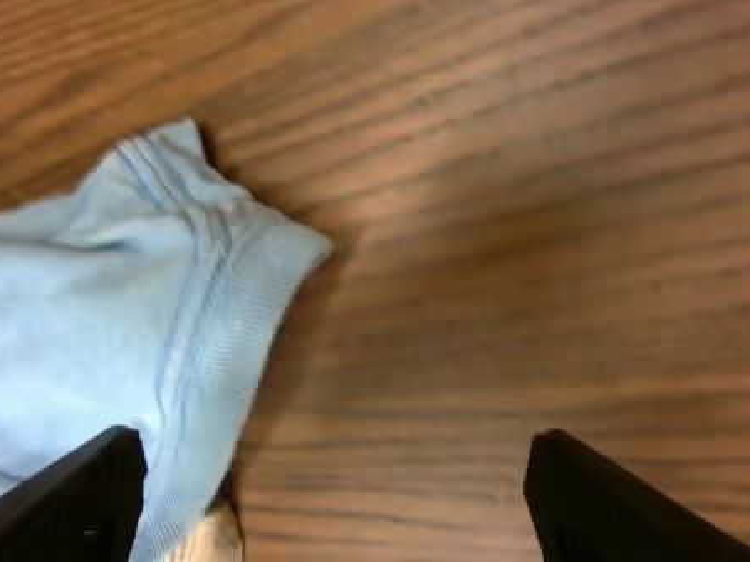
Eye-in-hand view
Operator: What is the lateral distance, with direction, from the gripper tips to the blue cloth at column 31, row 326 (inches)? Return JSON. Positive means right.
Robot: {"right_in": -3.7}
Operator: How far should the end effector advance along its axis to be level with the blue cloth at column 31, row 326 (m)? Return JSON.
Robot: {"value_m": 0.070}
